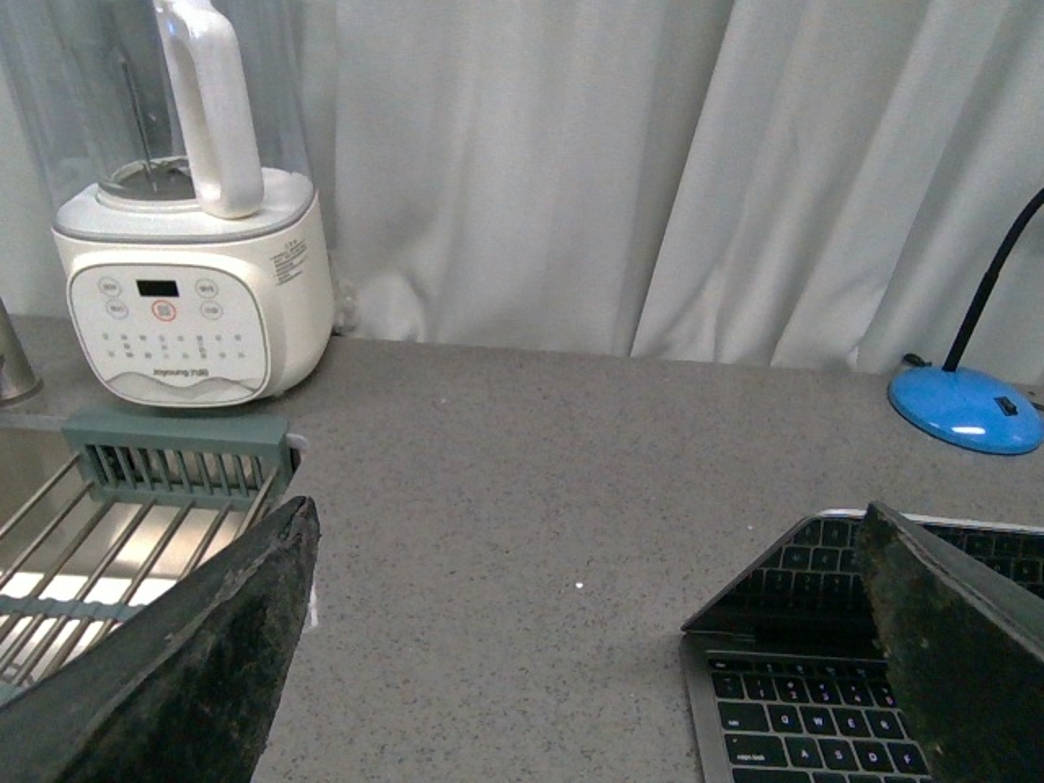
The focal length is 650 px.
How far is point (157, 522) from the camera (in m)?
0.58
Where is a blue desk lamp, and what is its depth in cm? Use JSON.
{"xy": [963, 406], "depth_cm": 62.5}
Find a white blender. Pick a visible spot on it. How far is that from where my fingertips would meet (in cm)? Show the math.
Where the fingertips would meet: at (587, 518), depth ≈ 10.2 cm
White blender: at (160, 121), depth ≈ 53.9 cm
Forward = object depth - fingertip depth = 53.9 - 10.2 = 43.7 cm
Right of the fingertips ≈ -31.2 cm
Down from the fingertips ≈ -25.2 cm
Straight-line distance = √(forward² + right² + down²) = √(43.7² + (-31.2)² + (-25.2)²) = 59.3 cm
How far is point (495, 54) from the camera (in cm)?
57.3
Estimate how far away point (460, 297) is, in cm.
69.7
